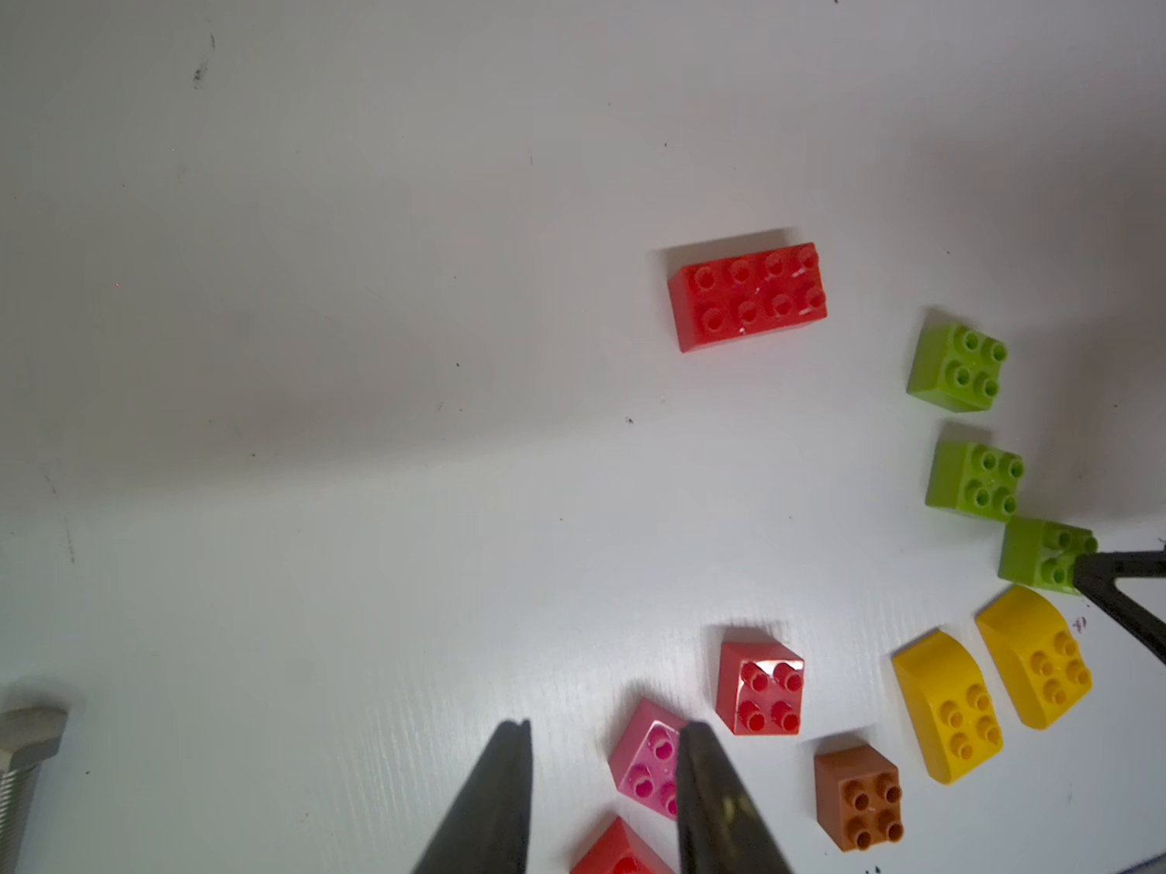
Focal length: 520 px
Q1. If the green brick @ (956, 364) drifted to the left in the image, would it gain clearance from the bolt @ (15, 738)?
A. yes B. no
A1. B

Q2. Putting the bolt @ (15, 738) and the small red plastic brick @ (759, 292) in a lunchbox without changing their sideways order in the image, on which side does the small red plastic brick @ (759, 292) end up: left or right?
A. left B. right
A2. B

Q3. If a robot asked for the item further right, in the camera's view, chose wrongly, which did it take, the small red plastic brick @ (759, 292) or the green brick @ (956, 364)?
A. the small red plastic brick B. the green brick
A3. A

